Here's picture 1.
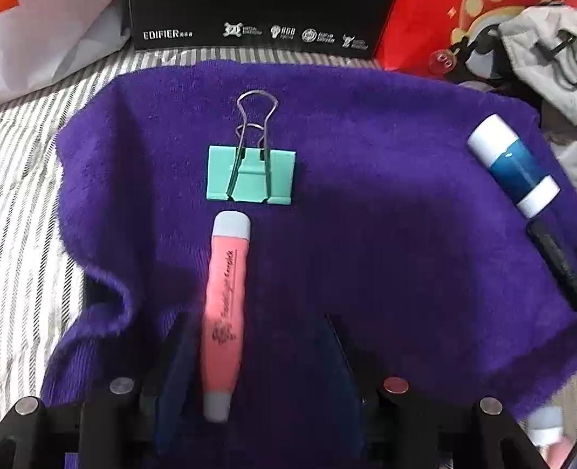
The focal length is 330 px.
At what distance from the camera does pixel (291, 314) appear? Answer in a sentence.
That's 13.9 cm.
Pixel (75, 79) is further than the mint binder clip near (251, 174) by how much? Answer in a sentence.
The gap is 4.0 cm.
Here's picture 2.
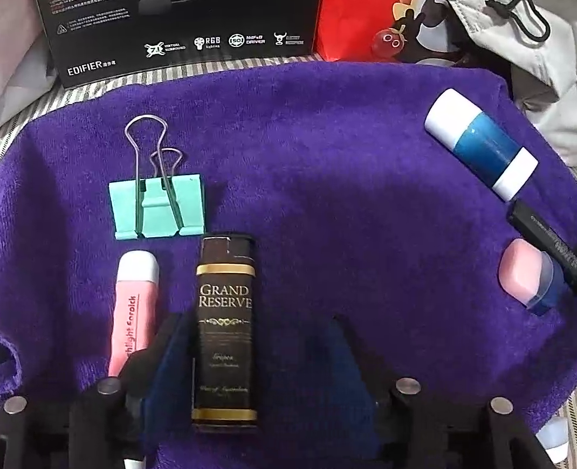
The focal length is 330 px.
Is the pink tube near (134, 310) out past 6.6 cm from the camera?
yes
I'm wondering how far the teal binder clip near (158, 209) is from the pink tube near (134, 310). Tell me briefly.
Estimated: 4.6 cm.
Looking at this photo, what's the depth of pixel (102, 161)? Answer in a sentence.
The depth is 14.7 cm.
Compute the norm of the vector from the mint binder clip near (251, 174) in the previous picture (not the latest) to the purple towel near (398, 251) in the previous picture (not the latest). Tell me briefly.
About 8.4 cm apart.
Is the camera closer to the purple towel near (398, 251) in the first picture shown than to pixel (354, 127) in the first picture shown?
yes
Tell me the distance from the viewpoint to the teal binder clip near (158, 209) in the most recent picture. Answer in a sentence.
The teal binder clip near (158, 209) in the most recent picture sits about 13.4 cm away.
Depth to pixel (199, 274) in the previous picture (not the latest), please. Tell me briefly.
Somewhere near 13.9 cm.
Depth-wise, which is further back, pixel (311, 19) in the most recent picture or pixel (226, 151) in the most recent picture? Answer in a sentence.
Pixel (311, 19) in the most recent picture is further.
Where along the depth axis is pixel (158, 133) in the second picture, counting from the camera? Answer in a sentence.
That's 15.8 cm.
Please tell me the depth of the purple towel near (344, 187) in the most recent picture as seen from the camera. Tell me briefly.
Close to 16.9 cm.
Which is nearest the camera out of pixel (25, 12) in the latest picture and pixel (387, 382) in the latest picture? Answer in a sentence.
The closer one is pixel (387, 382) in the latest picture.
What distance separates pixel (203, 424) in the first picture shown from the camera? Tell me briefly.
10.8 cm, roughly.
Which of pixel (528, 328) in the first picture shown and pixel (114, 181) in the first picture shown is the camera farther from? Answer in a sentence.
Pixel (528, 328) in the first picture shown lies farther out.
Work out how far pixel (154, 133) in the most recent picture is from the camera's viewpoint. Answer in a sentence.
That's 15.8 cm.
